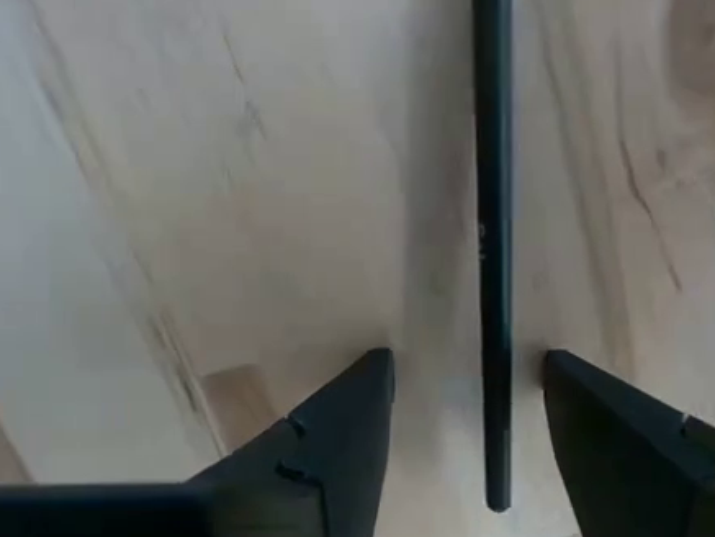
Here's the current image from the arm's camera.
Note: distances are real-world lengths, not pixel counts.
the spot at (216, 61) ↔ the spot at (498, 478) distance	8.9 centimetres
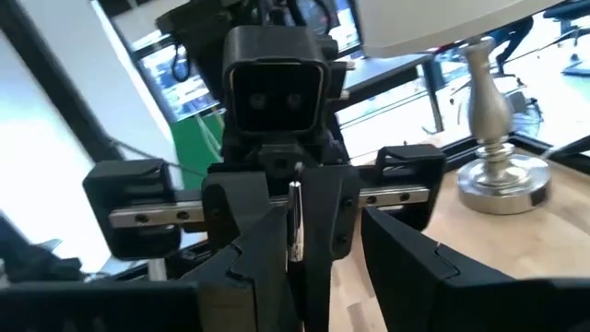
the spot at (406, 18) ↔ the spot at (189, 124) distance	334.7 centimetres
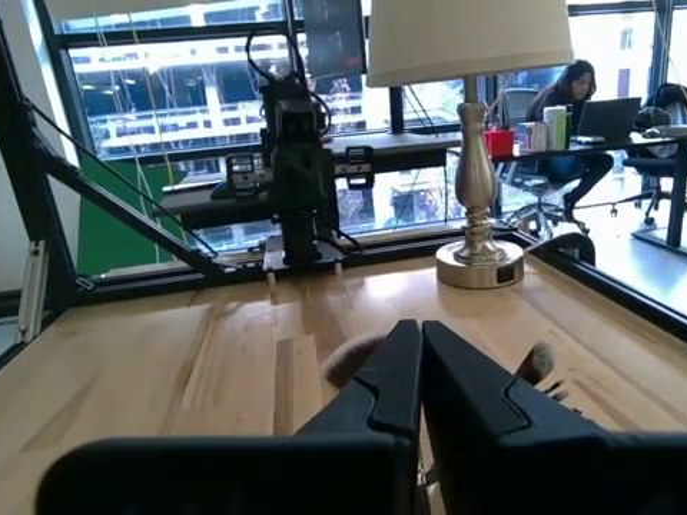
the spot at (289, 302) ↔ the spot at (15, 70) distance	48.3 centimetres
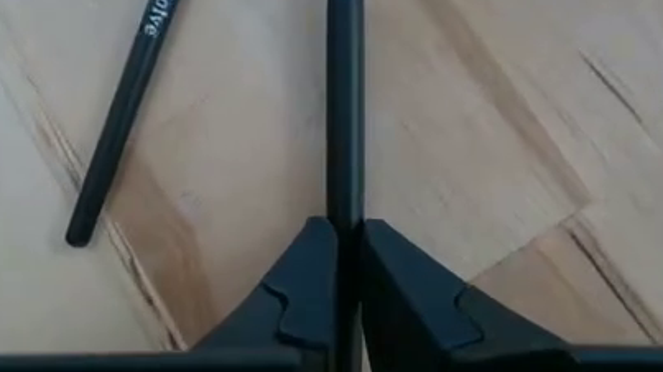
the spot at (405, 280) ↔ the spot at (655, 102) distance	6.4 centimetres
